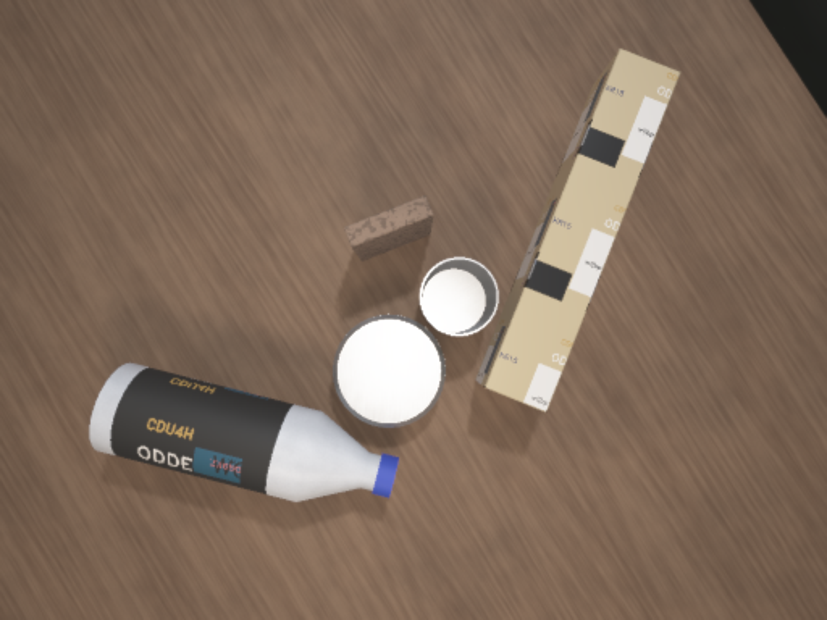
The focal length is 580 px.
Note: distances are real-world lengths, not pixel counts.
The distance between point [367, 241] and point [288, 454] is 15.6 cm.
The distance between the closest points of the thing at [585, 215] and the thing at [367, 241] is 7.7 cm.
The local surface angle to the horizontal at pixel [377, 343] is 0 degrees.
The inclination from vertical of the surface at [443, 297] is 90 degrees.
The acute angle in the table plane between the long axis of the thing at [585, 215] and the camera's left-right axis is 68 degrees.
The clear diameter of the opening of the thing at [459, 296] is 5.3 cm.
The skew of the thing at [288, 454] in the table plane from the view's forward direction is 74 degrees.
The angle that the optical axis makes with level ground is 88 degrees.
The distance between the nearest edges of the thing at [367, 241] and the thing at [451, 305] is 2.9 cm.
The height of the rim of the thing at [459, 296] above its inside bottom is 5.5 cm.
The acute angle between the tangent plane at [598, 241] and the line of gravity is 90 degrees.
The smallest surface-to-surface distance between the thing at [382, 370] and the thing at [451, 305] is 0.5 cm.
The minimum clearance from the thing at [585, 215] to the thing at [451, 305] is 1.2 cm.
